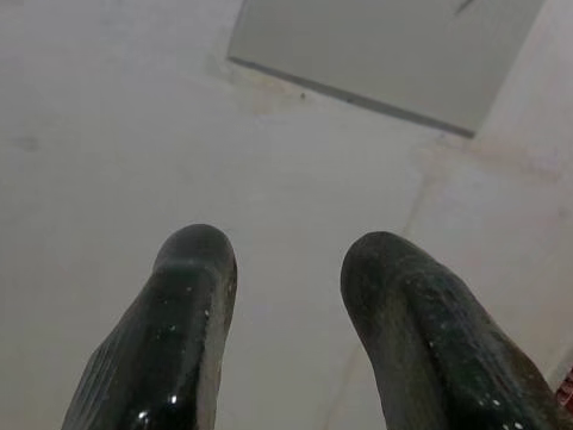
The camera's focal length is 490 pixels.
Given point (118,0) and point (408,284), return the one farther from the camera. point (118,0)
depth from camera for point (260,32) 50.6 cm
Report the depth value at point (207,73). 52.1 cm
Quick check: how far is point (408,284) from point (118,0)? 51.0 cm
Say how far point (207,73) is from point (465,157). 31.1 cm
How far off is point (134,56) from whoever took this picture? 51.0 cm
